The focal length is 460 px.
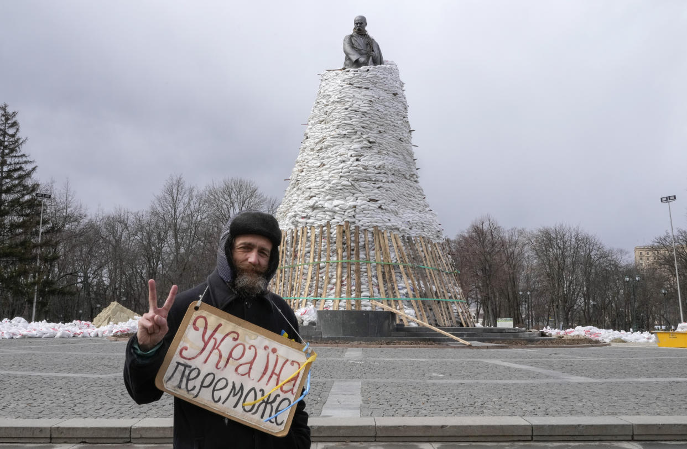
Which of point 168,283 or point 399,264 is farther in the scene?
point 168,283

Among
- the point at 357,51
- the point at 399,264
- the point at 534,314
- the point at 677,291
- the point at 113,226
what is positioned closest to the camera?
the point at 399,264

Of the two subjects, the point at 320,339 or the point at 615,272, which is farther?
the point at 615,272

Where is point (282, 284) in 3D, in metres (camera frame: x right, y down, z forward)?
(-2.23, 2.21, 16.98)

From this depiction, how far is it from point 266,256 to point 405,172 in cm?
1779

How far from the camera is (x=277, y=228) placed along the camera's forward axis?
2158mm

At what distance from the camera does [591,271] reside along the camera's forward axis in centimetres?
4016

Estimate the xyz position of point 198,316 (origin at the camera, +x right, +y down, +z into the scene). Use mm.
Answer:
(-591, 372, 1875)

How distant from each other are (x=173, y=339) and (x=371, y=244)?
590 inches

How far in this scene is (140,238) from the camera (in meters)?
37.7

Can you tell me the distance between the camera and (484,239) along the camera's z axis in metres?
37.1

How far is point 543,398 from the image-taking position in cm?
536

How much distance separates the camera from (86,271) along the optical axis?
36.5 m

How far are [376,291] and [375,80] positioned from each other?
31.7ft

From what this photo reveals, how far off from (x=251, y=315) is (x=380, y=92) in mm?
19230

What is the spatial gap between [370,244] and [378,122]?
5.71 meters

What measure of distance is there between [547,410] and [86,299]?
137 feet

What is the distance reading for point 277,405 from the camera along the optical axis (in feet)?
6.30

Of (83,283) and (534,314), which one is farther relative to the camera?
(534,314)

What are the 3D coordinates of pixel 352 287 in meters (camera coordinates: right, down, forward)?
(0.29, 2.14, 15.74)

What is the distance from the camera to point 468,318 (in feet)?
58.2

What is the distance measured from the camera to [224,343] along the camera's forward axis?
191 cm

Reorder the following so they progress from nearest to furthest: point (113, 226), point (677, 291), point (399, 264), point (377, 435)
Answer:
point (377, 435) → point (399, 264) → point (677, 291) → point (113, 226)
